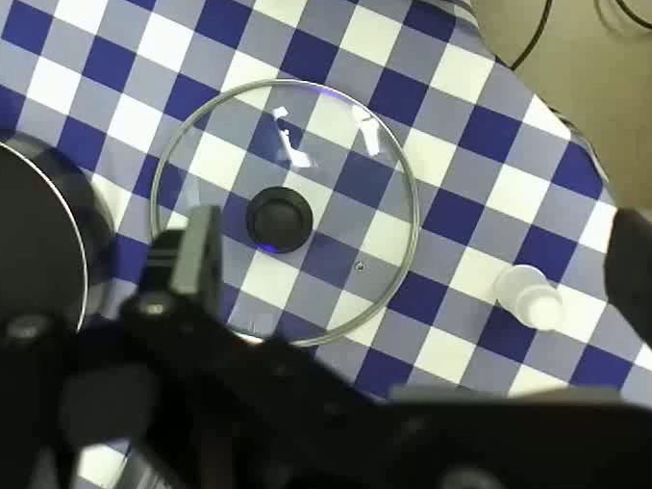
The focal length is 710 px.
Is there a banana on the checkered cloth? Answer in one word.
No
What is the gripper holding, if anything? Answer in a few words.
Nothing, as far as visible
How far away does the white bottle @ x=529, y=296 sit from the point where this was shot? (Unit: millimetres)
544 millimetres
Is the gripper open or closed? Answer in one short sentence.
The gripper looks open.
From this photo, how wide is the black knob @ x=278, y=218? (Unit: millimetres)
56 millimetres
